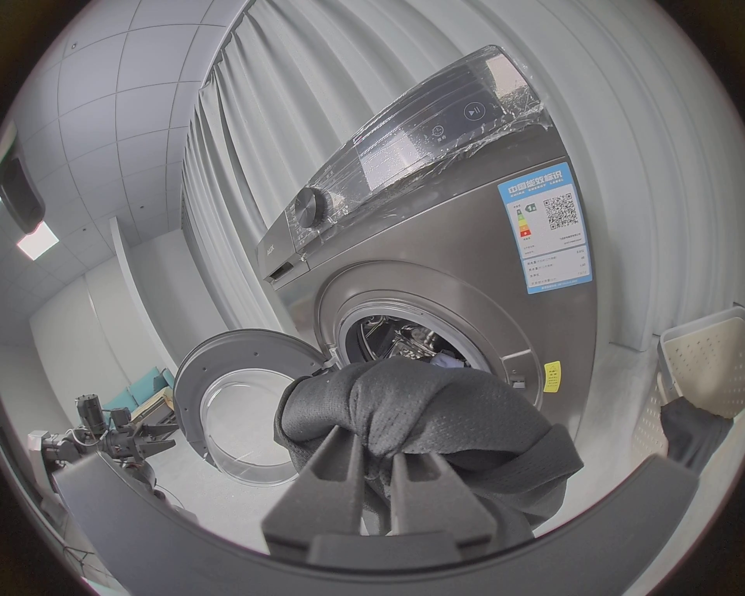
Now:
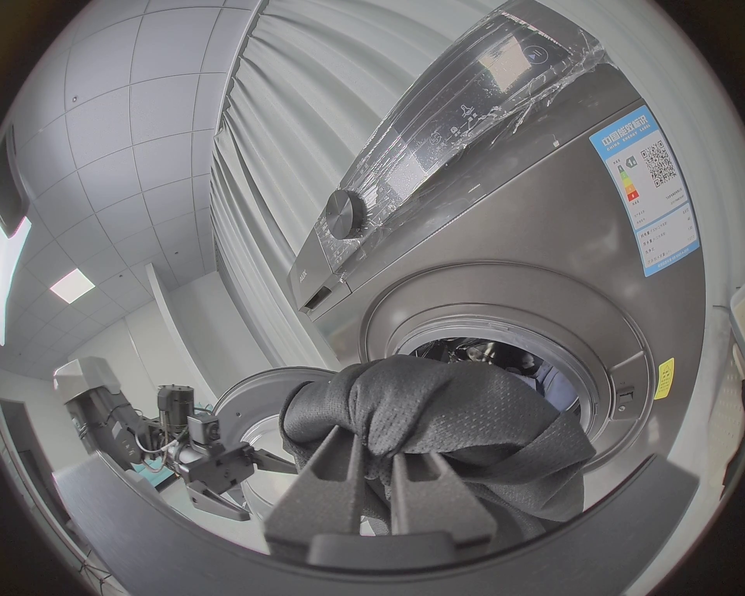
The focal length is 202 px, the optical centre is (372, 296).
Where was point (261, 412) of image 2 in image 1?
[225, 367]
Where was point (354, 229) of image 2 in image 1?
[316, 220]
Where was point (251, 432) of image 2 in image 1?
[214, 385]
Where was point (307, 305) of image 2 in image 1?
[272, 276]
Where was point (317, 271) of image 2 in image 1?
[282, 248]
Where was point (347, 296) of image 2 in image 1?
[306, 272]
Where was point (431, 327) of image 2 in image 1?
[368, 305]
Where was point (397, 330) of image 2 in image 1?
[343, 305]
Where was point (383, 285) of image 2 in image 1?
[334, 268]
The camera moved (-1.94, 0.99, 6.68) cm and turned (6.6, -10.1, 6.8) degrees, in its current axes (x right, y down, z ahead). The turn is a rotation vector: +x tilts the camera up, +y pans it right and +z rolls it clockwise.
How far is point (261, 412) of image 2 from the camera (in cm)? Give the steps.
Match in image 1: (225, 367)
Lens distortion: too large to triangulate
Depth by eye ≈ 32.4 cm
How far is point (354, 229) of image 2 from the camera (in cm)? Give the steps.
Match in image 1: (316, 220)
Lens distortion: small
Corrected for the turn = (316, 220) rotated by (-6.6, 10.1, -6.8) degrees = (347, 252)
Parallax in y = 252 - 229 = 23 px
Pixels from centre = 252 - 296 = -44 px
Depth = (focal length * move down - pixels from centre * move ahead) / parallax = (202 * 0.99 - (-44) * 6.68) / 23 = (199.98 - (-293.92)) / 23 = 493.9 / 23 = 21.5 cm
